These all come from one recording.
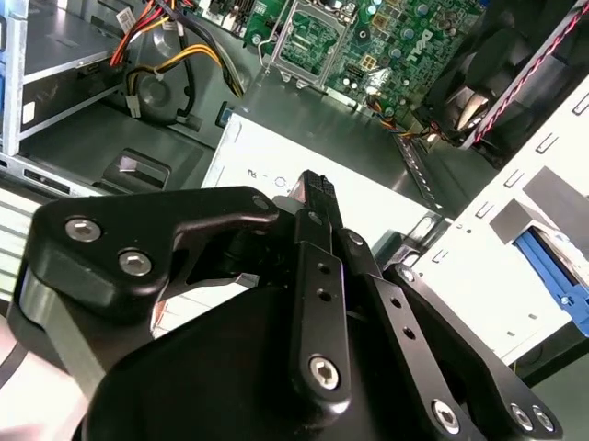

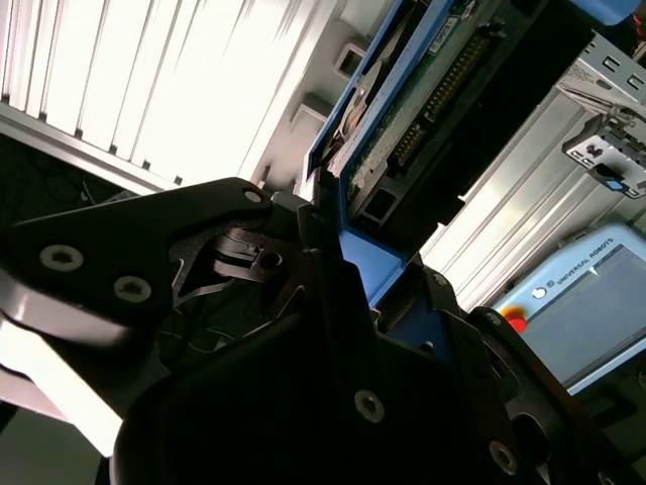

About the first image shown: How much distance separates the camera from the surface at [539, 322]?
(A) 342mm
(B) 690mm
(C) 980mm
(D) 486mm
D
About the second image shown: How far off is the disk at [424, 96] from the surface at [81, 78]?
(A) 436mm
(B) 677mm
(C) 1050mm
A
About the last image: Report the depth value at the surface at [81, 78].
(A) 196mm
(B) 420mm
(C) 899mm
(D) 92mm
B
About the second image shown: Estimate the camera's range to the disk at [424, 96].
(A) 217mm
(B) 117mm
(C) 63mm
B
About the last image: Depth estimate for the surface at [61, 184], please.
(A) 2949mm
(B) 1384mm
B
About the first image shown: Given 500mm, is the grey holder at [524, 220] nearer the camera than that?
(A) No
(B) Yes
B
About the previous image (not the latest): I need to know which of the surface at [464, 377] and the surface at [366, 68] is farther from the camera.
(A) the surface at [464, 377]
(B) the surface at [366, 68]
B
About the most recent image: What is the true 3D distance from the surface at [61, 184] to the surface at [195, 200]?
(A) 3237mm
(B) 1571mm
B
